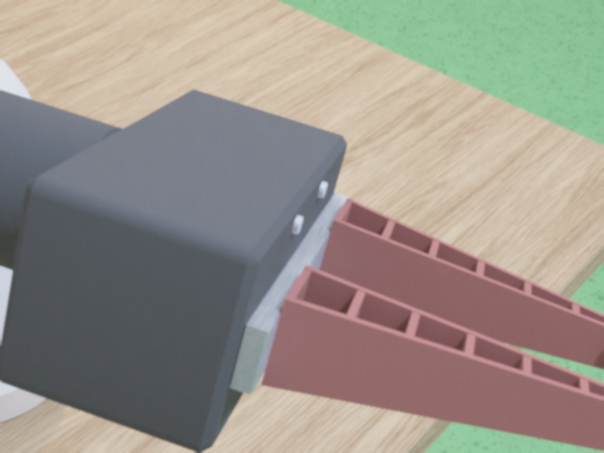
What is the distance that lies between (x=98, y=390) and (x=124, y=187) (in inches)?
1.96

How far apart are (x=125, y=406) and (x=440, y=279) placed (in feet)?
0.35

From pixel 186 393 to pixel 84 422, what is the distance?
50.8 cm

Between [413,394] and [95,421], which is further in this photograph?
[95,421]

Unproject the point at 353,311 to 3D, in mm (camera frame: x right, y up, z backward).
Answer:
(13, -21, -247)

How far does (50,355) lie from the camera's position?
0.24m

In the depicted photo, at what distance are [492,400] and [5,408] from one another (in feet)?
1.74

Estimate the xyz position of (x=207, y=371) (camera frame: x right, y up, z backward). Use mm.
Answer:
(-22, -34, -233)

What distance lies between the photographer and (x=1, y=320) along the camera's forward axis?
2.271 feet

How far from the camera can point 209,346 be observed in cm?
23.1

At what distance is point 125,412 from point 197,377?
0.072 feet

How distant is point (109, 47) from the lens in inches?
43.87

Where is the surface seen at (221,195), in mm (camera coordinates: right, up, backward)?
(-20, 8, -248)

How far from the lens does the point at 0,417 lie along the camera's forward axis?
0.71 meters

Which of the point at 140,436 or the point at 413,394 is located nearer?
the point at 413,394

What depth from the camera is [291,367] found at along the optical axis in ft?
0.81

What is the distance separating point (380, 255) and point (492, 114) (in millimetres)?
768

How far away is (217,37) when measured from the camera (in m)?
1.14

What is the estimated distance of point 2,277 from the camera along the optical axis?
676 mm

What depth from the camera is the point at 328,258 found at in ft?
1.00
